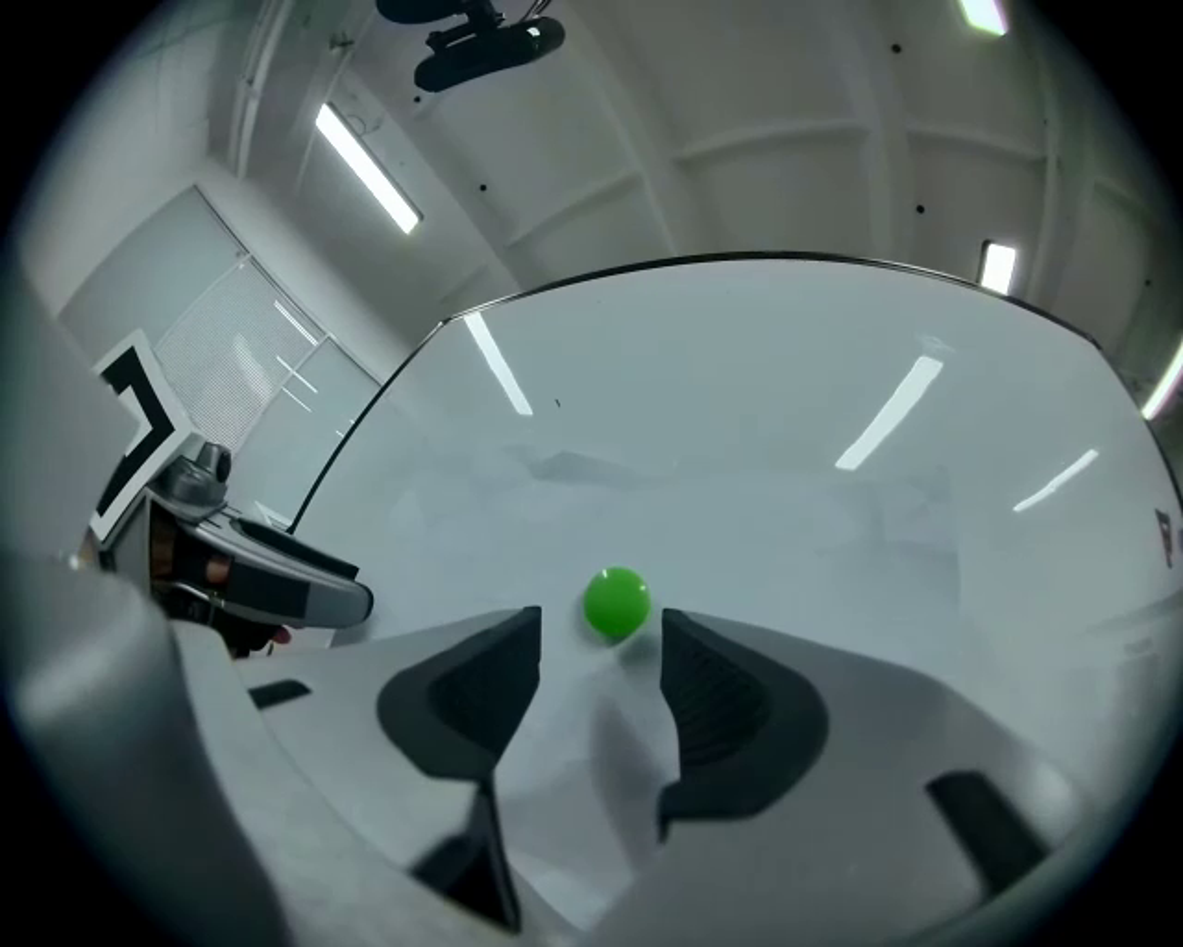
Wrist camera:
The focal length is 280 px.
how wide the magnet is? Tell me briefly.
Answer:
Roughly 31 mm.
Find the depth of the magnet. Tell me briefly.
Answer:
Estimated at 110 mm.
